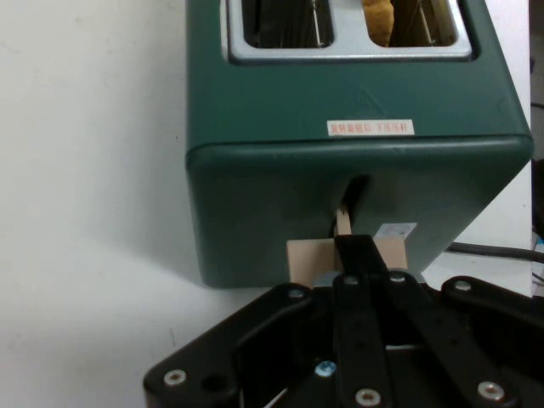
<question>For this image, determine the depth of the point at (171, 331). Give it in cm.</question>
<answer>around 30.0 centimeters</answer>
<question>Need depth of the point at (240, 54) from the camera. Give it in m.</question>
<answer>around 0.187 meters</answer>
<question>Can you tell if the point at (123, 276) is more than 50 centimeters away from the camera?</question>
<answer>nope</answer>
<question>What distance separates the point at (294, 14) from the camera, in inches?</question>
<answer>around 10.9 inches</answer>
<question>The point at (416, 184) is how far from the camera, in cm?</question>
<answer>around 19.2 centimeters</answer>
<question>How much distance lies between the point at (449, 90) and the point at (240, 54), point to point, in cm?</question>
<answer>around 7.6 centimeters</answer>
